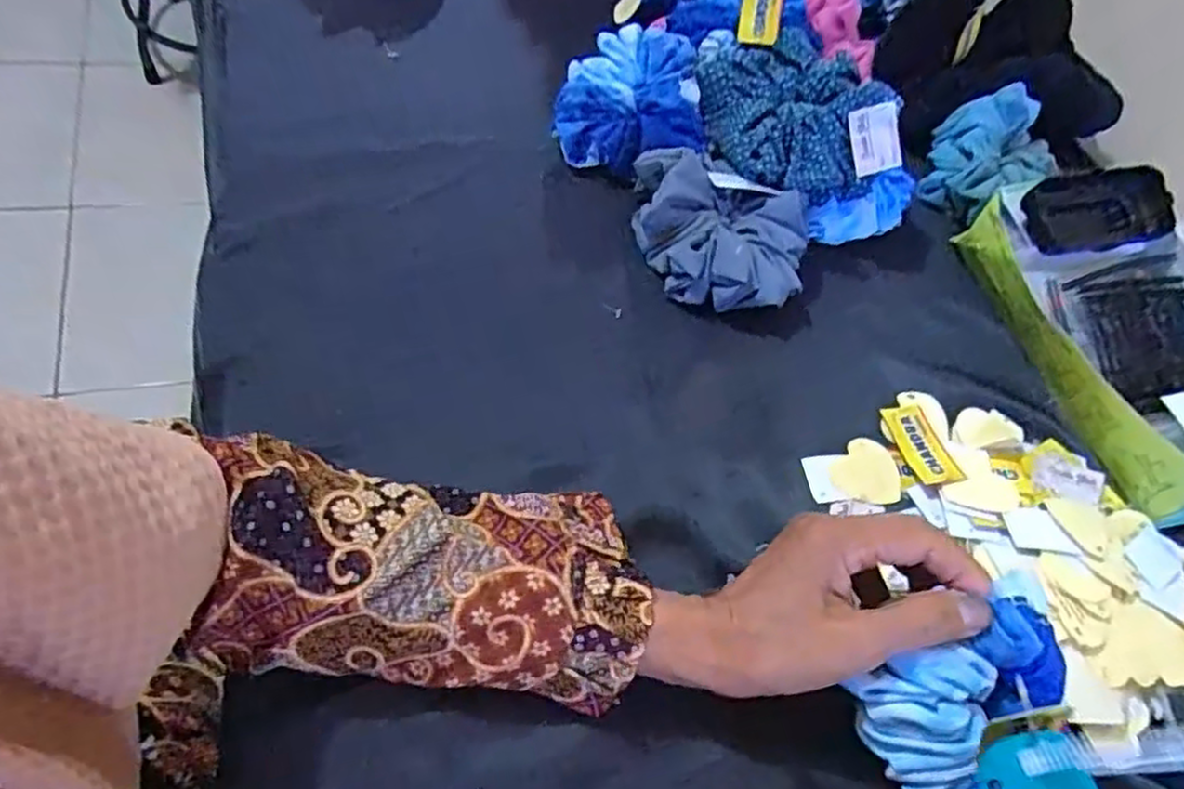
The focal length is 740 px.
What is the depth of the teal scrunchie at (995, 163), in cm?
56.3
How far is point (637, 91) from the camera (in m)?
0.507
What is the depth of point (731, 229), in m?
0.459
